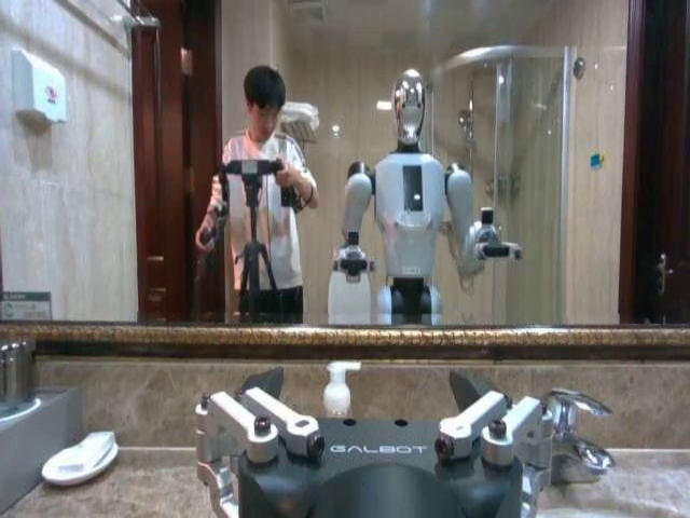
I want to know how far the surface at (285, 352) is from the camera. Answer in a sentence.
The depth of the surface at (285, 352) is 65.7 centimetres.
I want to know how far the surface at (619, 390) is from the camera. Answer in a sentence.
The depth of the surface at (619, 390) is 66.5 centimetres.
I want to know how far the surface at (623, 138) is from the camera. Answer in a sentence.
The depth of the surface at (623, 138) is 184.3 centimetres.
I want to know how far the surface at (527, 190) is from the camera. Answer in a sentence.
The depth of the surface at (527, 190) is 270.1 centimetres.
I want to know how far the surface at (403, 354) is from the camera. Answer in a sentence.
The depth of the surface at (403, 354) is 65.9 centimetres.
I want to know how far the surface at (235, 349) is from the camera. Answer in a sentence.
The depth of the surface at (235, 349) is 65.6 centimetres.
